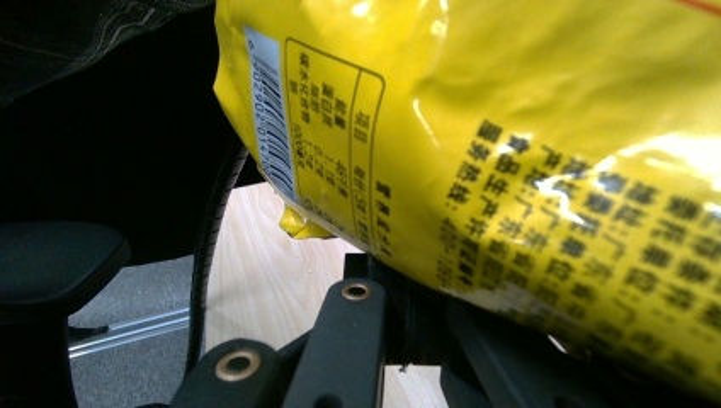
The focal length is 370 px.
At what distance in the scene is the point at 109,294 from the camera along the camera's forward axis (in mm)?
1232

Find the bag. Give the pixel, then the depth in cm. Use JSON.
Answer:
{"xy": [510, 153], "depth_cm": 5.1}

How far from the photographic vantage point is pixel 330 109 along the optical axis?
0.064m

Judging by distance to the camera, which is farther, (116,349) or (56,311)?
(116,349)

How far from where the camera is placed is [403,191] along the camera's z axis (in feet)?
0.198

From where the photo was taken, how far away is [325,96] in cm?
6.3

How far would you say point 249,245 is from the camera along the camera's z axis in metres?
0.334

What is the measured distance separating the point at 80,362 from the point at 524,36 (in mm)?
1309

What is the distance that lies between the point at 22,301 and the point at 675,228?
303 mm

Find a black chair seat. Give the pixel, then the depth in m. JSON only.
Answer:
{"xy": [51, 255], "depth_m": 0.256}

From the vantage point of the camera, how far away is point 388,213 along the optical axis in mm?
66

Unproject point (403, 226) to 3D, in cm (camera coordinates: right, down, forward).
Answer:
(0.8, 0.4, 6.4)

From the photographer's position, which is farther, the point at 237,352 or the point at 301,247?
the point at 301,247

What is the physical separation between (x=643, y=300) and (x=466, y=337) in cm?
3.0

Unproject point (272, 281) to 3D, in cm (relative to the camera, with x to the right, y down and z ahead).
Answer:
(-6.9, 6.1, 29.2)

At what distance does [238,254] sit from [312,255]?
0.220 feet

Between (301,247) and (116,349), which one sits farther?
(116,349)

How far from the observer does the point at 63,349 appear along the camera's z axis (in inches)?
11.42

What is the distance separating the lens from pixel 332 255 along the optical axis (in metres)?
0.312
